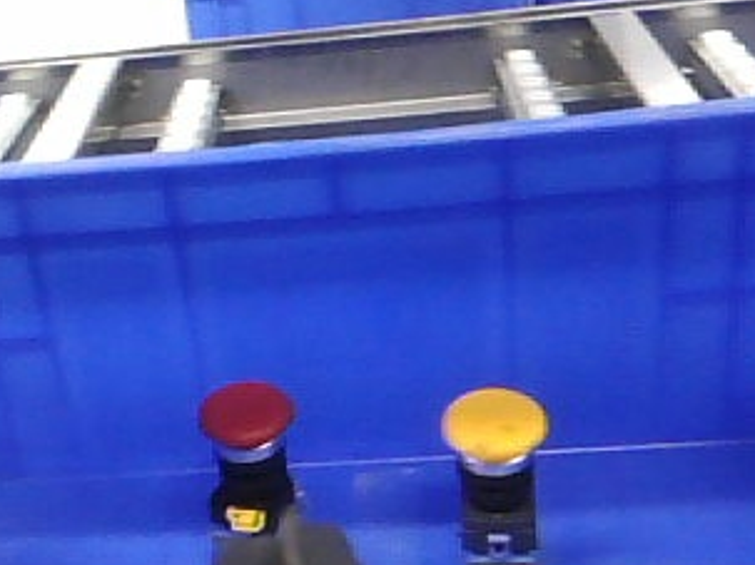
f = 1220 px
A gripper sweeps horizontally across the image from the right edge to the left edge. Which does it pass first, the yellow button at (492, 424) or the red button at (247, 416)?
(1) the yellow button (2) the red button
1
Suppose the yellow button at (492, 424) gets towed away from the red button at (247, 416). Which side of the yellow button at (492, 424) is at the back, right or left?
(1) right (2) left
2
